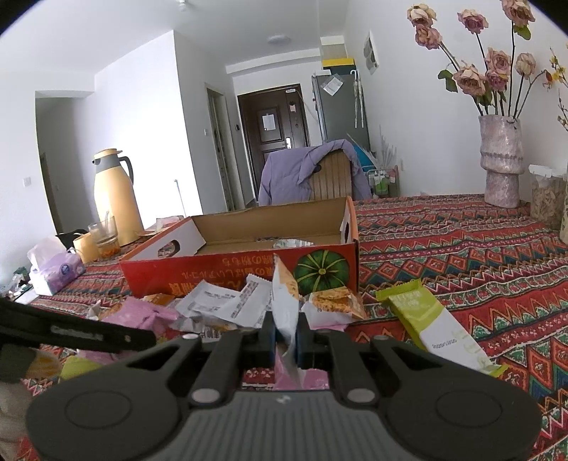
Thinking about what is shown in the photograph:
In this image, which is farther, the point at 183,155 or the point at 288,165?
the point at 183,155

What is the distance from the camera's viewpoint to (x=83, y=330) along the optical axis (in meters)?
0.120

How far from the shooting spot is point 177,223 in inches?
19.10

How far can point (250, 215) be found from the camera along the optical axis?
50.5cm

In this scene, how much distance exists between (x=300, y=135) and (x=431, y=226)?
4515mm

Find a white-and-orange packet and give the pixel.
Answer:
[284, 301]

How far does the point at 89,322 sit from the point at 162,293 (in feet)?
0.719

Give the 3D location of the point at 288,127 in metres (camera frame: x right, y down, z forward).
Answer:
(0.064, -2.344, 4.407)

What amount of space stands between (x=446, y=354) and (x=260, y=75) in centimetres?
513.0

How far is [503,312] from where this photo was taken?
7.74 inches

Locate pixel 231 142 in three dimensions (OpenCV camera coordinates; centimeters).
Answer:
(-85.1, -182.9, 392.1)

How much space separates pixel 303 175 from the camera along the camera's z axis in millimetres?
1227

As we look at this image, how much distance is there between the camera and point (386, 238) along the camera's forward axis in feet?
1.426

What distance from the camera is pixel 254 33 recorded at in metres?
2.638

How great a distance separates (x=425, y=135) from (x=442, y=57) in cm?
52.0

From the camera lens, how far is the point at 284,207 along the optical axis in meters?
0.486

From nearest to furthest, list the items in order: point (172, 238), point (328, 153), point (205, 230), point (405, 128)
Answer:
point (172, 238) < point (205, 230) < point (328, 153) < point (405, 128)

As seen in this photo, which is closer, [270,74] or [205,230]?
[205,230]
